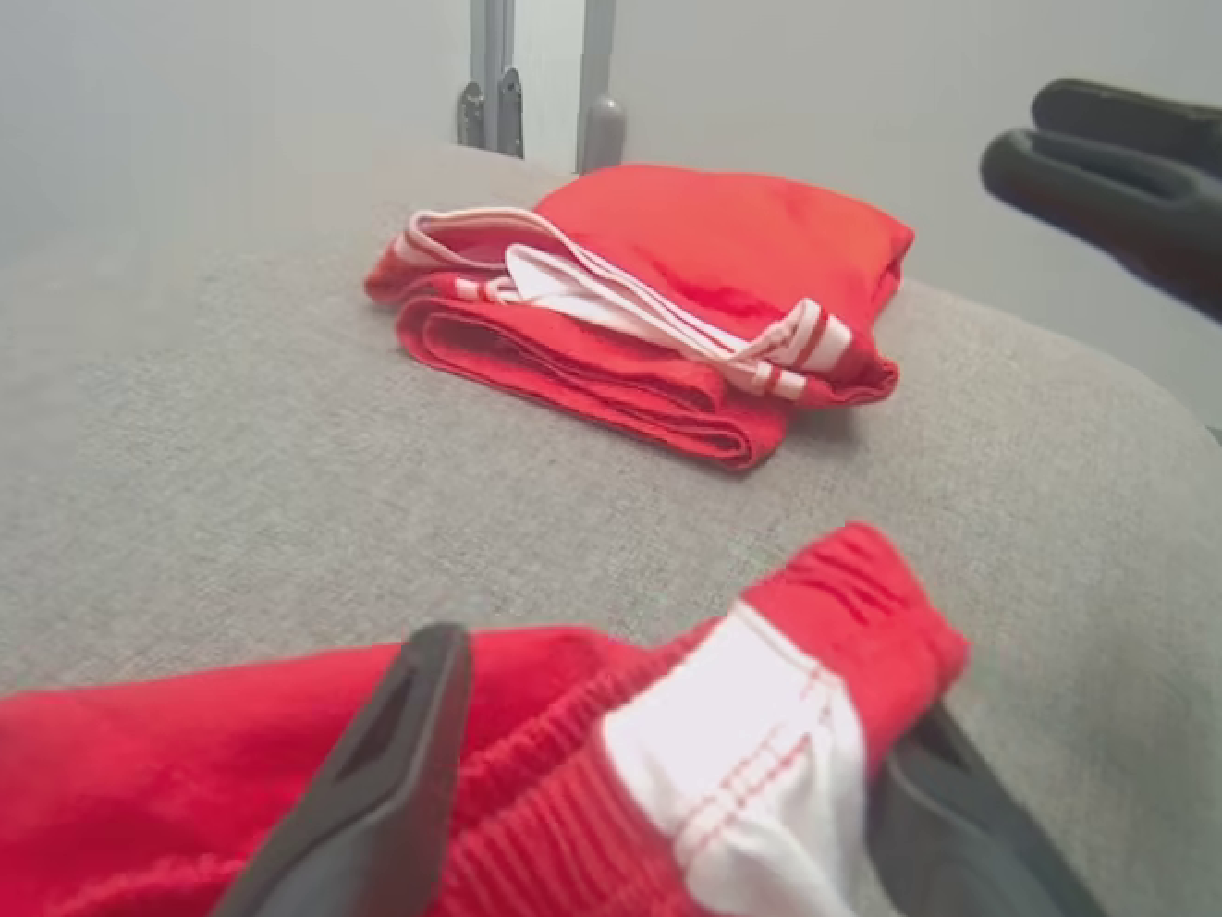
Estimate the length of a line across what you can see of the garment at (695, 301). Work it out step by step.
Physical size ≈ 16.1 cm
Opposite edges: (428, 212), (894, 368)
Size in the image = sqrt((894 - 428)^2 + (368 - 212)^2) = 491 px
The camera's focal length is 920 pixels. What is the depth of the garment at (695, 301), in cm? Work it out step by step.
Distance = focal length * physical size / size in the image = 920 * 16.1 / 491 = 30.2 cm
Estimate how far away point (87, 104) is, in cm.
61.9
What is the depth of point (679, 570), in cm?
25.0
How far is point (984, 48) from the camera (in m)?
0.77
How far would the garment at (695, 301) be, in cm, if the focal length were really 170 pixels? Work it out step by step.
Distance = focal length * physical size / size in the image = 170 * 16.1 / 491 = 5.6 cm
